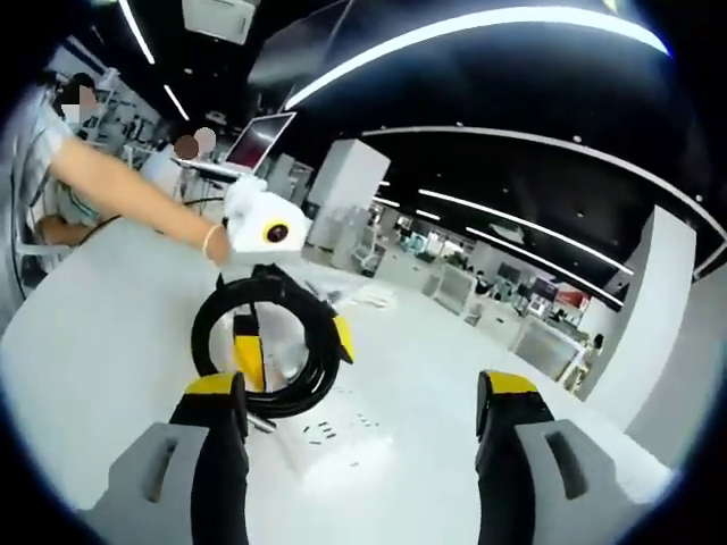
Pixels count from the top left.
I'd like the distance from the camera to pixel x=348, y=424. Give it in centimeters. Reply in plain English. Pixel x=348, y=424 is at a depth of 17.1 cm.
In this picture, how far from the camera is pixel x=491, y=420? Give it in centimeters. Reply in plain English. Seen from the camera, pixel x=491, y=420 lies at a depth of 6.9 cm.
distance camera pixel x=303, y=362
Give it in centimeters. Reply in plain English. Pixel x=303, y=362 has a depth from the camera of 15.8 cm.
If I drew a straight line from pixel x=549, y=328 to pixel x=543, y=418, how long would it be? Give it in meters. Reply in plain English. The distance separating pixel x=549, y=328 and pixel x=543, y=418 is roughly 1.399 m.
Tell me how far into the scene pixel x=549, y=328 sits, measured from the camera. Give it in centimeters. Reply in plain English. From the lens, pixel x=549, y=328 is about 101.6 cm away.
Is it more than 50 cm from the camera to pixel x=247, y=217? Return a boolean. false
